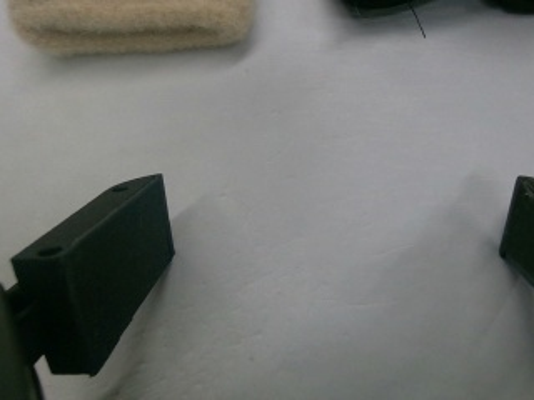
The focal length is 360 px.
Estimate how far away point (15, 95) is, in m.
0.117
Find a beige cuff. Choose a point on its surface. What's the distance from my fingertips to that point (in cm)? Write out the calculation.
Where the fingertips would meet: at (346, 206), depth ~ 11.2 cm
Beige cuff: at (129, 25), depth ~ 11.2 cm
Forward = object depth - fingertip depth = 11.2 - 11.2 = 0.0 cm
Right of the fingertips ~ -6.7 cm
Down from the fingertips ~ -5.6 cm
Distance = sqrt(forward**2 + right**2 + down**2) = sqrt(0.0**2 + (-6.7)**2 + (-5.6)**2) = 8.7 cm
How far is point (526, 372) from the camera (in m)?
0.087
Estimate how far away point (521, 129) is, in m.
0.117
